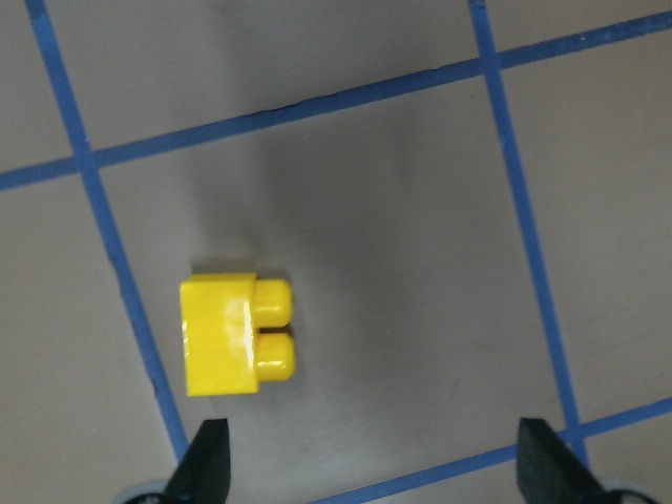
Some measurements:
Operator: Tell me how far into the scene the surface at (181,369) sits, measured from the camera.
Robot: 29.0 cm
Operator: Now find how far the surface at (401,294) is from the surface at (181,369).
Robot: 13.9 cm
Operator: How far into the scene is the surface at (401,294), counting from the camera?
Robot: 29.4 cm
Operator: how far away is the surface at (256,70) from the camera in this shot
Robot: 27.4 cm
Operator: Estimate depth: the surface at (412,374).
Robot: 30.0 cm
